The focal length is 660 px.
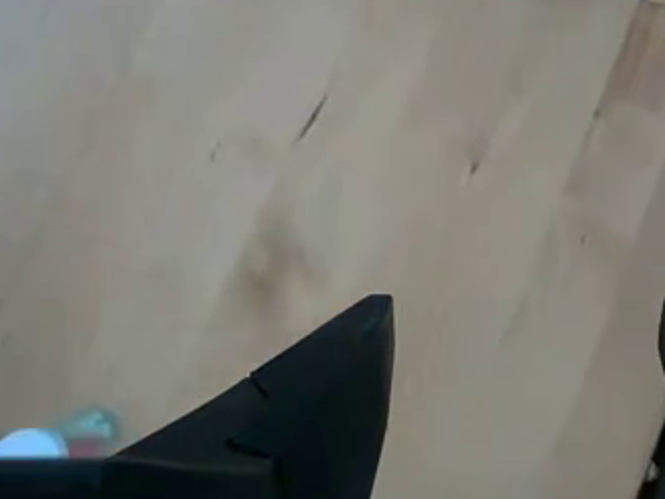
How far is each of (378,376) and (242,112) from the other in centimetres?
27.5

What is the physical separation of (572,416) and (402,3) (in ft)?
0.78

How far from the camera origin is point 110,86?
14.12 inches

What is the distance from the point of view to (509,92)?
34.2 cm

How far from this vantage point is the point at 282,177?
348 mm

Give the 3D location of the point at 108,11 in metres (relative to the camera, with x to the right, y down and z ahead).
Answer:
(-0.114, -0.124, 0.362)

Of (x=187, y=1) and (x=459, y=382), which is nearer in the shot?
(x=459, y=382)

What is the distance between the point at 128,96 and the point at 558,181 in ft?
0.75

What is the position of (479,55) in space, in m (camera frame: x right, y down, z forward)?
(0.079, -0.105, 0.345)

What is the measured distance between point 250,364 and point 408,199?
0.11 meters

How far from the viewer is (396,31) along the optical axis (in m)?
0.35

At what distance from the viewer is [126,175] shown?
0.35 m

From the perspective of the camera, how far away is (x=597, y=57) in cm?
34.0

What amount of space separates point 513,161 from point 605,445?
0.16m

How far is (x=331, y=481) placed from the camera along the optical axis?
3.12 inches

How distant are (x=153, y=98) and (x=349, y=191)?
0.11 metres

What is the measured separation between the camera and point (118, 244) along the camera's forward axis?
352 millimetres

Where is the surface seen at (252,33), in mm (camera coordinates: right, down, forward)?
(-41, -114, 355)

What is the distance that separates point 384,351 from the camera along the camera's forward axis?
10.0 centimetres

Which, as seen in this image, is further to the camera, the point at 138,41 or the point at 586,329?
the point at 138,41

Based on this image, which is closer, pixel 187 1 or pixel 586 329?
pixel 586 329
